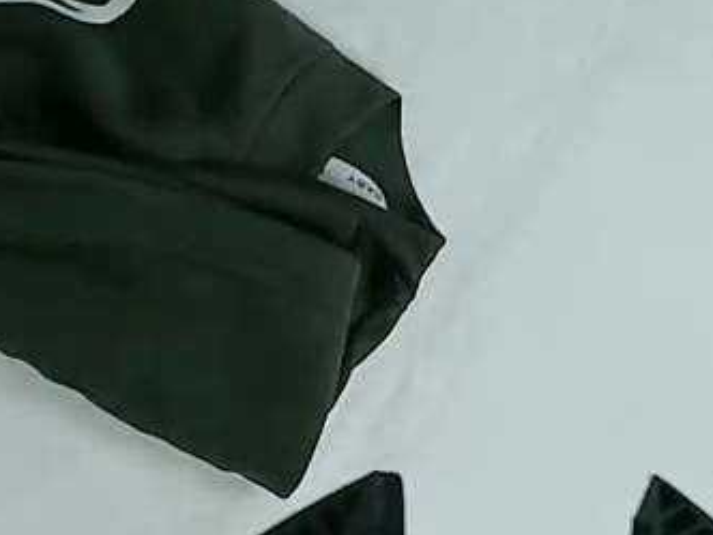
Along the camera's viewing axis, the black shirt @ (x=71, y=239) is 0.254 m out.
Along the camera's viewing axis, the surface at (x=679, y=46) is 0.317 m out.
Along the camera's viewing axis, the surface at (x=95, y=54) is 0.259 m out.
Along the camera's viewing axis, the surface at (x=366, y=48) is 0.290 m out.
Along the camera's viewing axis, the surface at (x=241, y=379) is 0.263 m out.
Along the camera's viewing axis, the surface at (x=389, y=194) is 0.287 m out.
